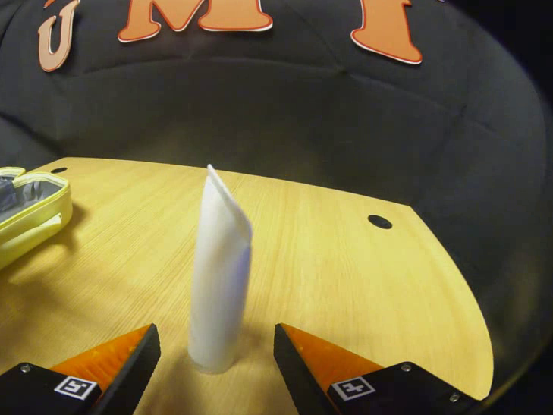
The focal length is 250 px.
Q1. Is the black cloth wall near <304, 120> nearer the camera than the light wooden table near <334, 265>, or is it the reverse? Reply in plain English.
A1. The light wooden table is nearer the lens.

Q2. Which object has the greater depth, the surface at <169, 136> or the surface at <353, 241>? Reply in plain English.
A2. The surface at <169, 136> is further.

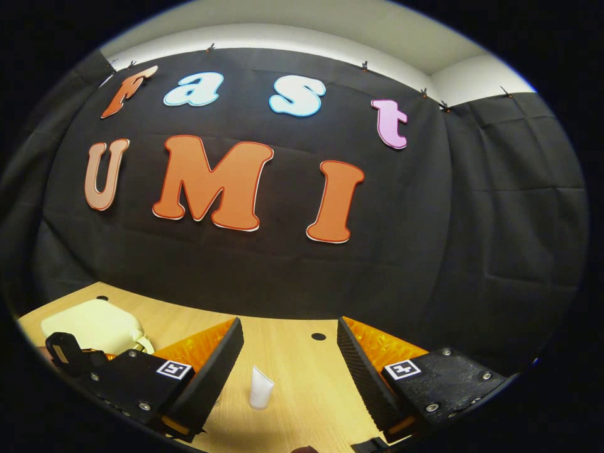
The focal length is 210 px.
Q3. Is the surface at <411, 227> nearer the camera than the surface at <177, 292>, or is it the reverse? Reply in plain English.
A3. The surface at <177, 292> is nearer the lens.

